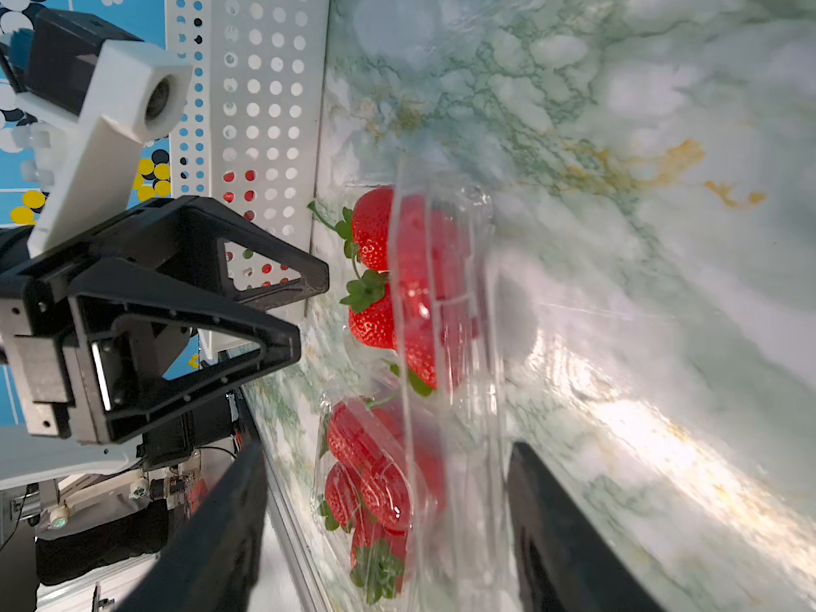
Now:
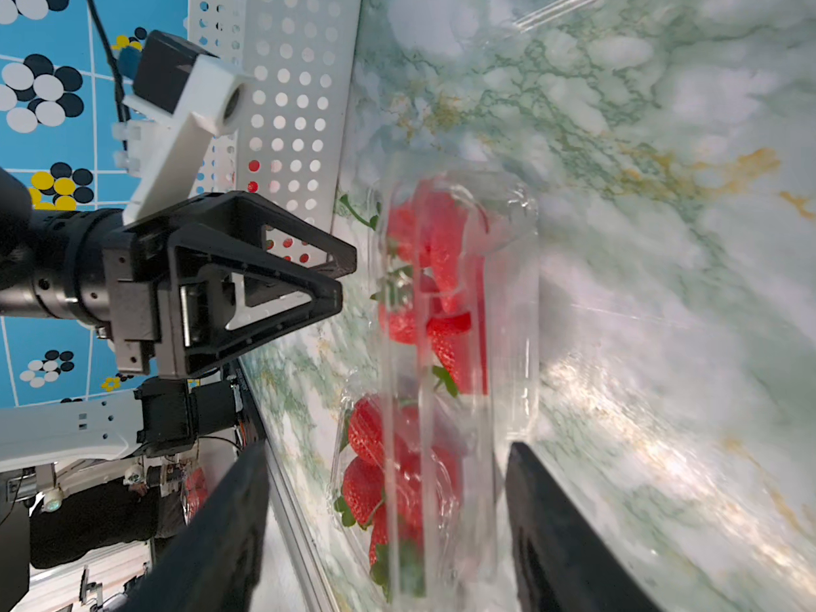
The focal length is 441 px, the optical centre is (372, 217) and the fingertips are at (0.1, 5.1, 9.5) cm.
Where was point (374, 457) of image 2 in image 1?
[350, 460]
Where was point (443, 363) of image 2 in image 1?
[412, 364]
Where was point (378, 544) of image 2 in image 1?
[359, 546]
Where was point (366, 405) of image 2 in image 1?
[343, 409]
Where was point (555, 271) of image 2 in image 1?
[512, 269]
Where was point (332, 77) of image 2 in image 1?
[302, 86]
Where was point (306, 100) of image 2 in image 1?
[277, 109]
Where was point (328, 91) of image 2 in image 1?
[300, 99]
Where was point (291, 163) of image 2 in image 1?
[267, 171]
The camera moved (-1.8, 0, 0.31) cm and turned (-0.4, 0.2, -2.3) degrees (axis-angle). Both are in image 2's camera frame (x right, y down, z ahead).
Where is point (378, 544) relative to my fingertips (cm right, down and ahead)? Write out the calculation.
Same point in image 1: (359, 546)
Lens distortion: small
Corrected for the turn = (359, 546) rotated by (0.4, -0.2, 2.3) degrees = (344, 540)
Parallax in x = 344 − 378 = -34 px
Pixels from centre = 344 − 372 = -28 px
Depth = (focal length × move right − pixels from centre × move ahead) / parallax = (441 × (-1.8) − (-28) × 0.31) / (-34) = (-793.8 − (-8.68)) / (-34) = -785.12 / (-34) = 23.1 cm
Right of the camera ≈ 0.2 cm
Down from the camera ≈ 16.0 cm
Offset = (right, down, depth) − fingertips = (0.2, 16.0, 23.1) − (0.1, 5.1, 9.5) = (0.1, 10.9, 13.6) cm
Would the fingertips close on that exact spot? no
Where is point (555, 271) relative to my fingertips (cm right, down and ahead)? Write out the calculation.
Same point in image 1: (512, 269)
Lens distortion: small
Corrected for the turn = (512, 269) rotated by (0.4, -0.2, 2.3) degrees = (508, 271)
Parallax in x = 508 − 555 = -47 px
Pixels from centre = 508 − 372 = 136 px
Depth = (focal length × move right − pixels from centre × move ahead) / parallax = (441 × (-1.8) − 136 × 0.31) / (-47) = (-793.8 − 42.16) / (-47) = -835.96 / (-47) = 17.8 cm
Right of the camera ≈ 7.4 cm
Down from the camera ≈ 2.0 cm
Offset = (right, down, depth) − fingertips = (7.4, 2.0, 17.8) − (0.1, 5.1, 9.5) = (7.3, -3.1, 8.3) cm
Would the fingertips close on that exact spot? no
